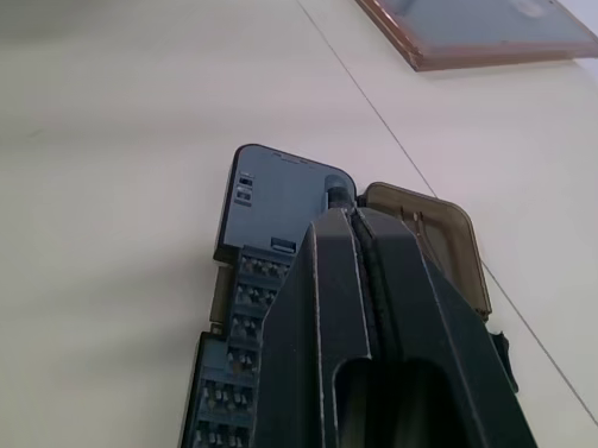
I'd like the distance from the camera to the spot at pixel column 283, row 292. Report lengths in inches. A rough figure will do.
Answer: 3
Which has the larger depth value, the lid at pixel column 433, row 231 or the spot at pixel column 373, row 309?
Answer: lid at pixel column 433, row 231
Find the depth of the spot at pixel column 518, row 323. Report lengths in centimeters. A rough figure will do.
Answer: 33
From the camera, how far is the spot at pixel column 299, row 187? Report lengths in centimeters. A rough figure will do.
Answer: 27
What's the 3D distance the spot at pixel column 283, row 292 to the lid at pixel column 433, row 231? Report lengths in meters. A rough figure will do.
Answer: 0.25
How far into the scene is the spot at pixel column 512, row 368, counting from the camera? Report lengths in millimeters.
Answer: 304
